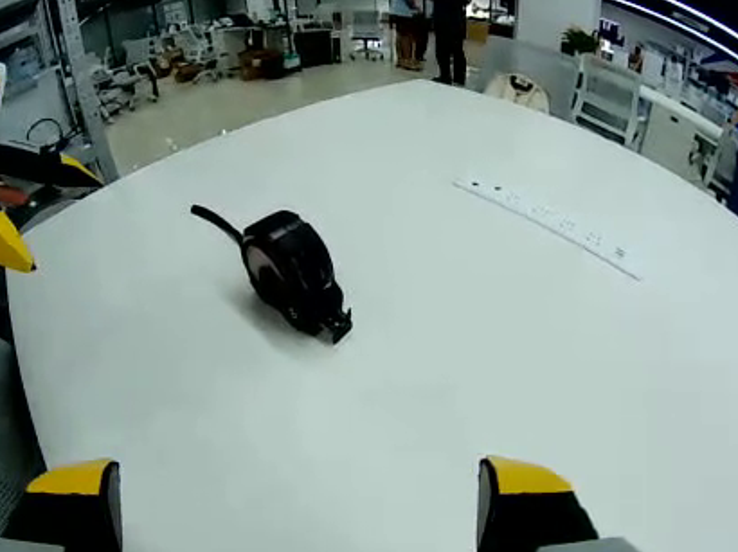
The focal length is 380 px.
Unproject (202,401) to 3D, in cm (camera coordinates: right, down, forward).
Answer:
(-12.4, 9.7, 25.8)

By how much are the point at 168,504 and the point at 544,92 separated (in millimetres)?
1740

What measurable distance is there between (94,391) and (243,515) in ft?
0.56

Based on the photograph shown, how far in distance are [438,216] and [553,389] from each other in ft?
0.83

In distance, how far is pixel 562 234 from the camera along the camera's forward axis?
1.489ft

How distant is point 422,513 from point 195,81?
5.34 m

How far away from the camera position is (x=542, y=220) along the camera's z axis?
474 mm

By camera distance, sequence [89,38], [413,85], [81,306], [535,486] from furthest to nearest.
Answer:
[89,38] > [413,85] > [81,306] > [535,486]

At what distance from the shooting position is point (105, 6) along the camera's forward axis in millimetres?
3448

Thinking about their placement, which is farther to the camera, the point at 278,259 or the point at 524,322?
the point at 524,322

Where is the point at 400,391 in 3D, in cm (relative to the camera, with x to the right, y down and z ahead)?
(2.6, 8.6, 27.9)

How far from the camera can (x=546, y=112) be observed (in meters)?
1.36

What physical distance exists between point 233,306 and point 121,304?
4.95 inches

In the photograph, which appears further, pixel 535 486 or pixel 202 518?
pixel 202 518

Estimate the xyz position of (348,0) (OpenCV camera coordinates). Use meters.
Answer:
(-0.125, -4.384, 4.918)

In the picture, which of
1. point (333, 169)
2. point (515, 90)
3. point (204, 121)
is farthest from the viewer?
point (204, 121)

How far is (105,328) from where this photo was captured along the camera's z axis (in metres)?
0.30

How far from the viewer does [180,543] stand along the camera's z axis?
0.17 m

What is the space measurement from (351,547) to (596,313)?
319 mm

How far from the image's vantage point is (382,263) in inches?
15.34

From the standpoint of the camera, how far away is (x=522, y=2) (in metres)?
3.85

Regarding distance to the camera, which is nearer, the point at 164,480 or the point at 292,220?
the point at 164,480

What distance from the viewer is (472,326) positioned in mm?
330
